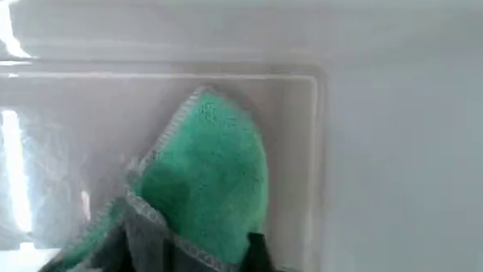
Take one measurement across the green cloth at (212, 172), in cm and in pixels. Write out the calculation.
Real size ≈ 5.8 cm
Edges: (161, 138), (266, 209)
Apparent size = √((266 − 161)² + (209 − 138)²) = 127 px
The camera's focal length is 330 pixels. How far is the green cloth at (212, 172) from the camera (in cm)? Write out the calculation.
Distance = focal length × real size ÷ apparent size = 330 × 5.8 ÷ 127 = 15.1 cm
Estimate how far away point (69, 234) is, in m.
0.162
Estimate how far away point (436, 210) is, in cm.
19.2
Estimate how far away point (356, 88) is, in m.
0.175
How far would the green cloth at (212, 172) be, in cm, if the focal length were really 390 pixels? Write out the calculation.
Distance = focal length × real size ÷ apparent size = 390 × 5.8 ÷ 127 = 17.8 cm
